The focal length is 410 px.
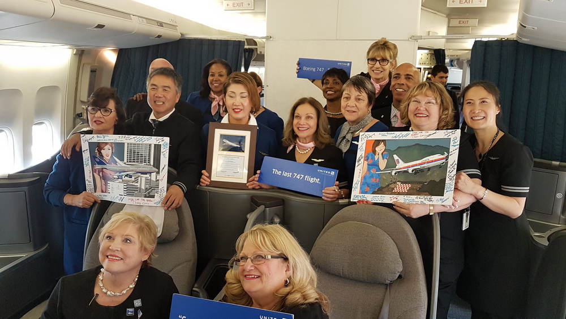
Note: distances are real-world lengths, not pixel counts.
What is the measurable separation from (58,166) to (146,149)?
39.8 inches

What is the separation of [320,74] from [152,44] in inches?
117

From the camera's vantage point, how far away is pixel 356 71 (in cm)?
625

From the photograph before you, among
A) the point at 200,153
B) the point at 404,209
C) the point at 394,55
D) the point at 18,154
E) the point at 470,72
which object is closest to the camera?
the point at 404,209

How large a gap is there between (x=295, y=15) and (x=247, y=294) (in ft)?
17.2

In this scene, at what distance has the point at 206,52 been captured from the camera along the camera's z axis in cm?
657

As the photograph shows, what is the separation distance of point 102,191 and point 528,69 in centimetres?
538

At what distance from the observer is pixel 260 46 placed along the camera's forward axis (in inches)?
263

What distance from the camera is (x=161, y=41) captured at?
20.0ft

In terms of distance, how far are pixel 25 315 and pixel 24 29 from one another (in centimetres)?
266

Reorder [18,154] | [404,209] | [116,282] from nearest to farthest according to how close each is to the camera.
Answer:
[116,282] → [404,209] → [18,154]

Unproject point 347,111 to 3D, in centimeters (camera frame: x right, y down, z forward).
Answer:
(52, -39, 327)

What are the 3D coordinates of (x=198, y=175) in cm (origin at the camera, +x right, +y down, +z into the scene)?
(-65, 12, 315)

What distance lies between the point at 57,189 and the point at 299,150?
198cm

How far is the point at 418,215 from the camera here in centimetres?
251

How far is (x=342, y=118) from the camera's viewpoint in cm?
415

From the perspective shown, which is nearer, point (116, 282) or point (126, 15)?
point (116, 282)

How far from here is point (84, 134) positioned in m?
3.02

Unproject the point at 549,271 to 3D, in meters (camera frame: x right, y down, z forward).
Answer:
(1.68, 0.70, 2.54)

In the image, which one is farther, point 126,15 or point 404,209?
point 126,15

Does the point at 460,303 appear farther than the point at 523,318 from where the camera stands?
Yes

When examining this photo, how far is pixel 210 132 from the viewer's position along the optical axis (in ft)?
10.1

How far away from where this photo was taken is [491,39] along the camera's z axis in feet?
18.4
